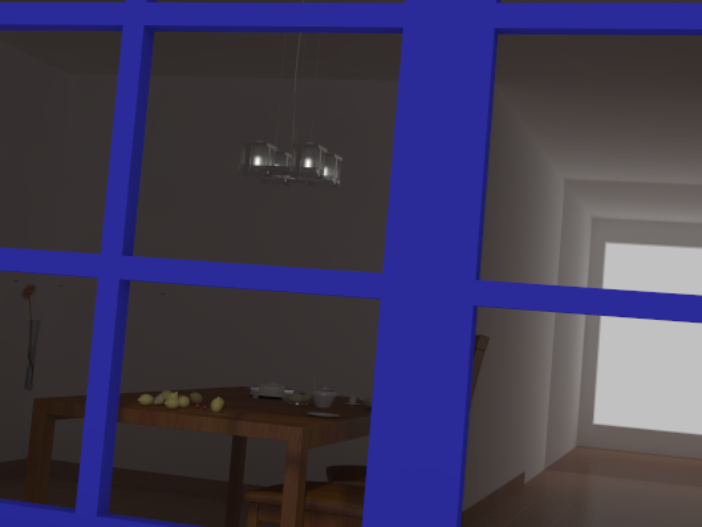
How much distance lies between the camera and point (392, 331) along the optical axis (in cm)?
142

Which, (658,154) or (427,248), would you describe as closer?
(427,248)

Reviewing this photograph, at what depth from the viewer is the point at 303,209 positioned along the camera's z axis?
22.6 feet

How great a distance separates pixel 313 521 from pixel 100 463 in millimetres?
2324

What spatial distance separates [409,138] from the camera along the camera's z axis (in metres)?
1.44

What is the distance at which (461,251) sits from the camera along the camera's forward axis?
1412mm

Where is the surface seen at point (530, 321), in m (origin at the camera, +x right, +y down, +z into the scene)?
(1.31, 0.43, 8.64)

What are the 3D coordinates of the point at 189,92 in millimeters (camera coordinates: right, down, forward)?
(-988, -1045, 7166)

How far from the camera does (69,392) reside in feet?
23.7

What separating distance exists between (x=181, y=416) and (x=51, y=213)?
4.01m

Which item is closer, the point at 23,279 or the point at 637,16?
the point at 637,16

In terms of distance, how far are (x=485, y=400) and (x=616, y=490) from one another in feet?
8.26

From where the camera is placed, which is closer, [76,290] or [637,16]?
[637,16]

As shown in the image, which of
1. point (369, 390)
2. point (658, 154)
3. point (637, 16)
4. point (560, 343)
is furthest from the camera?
point (560, 343)

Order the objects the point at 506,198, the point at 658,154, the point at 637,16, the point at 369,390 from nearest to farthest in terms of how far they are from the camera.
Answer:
the point at 637,16, the point at 369,390, the point at 506,198, the point at 658,154

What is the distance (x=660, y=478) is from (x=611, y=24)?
9.29 m

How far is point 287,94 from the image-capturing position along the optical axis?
698 centimetres

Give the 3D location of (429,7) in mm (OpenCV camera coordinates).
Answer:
(96, -315, 1446)

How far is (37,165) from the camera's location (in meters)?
7.09

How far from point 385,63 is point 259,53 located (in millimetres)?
690

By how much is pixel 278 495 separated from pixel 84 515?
7.63 ft

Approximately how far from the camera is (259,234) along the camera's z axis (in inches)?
274

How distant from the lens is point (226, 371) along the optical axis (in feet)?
22.8
